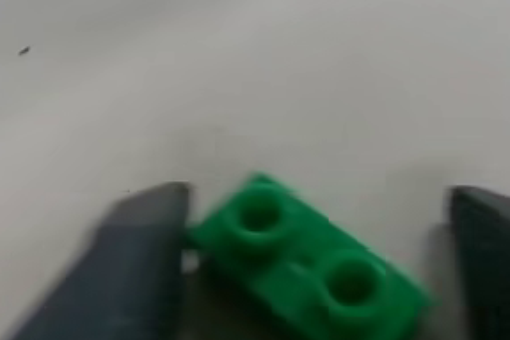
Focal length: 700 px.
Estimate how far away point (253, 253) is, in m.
0.099
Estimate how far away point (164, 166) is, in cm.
12.4
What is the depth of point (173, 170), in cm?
12.3
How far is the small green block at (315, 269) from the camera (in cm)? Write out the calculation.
True size ≈ 1.6 cm
Opposite edges: (272, 318), (348, 233)
Size in the image = √((348 - 272)² + (318 - 233)²) = 114 px
Distance = focal length · true size / size in the image = 700 · 1.6 / 114 = 9.8 cm
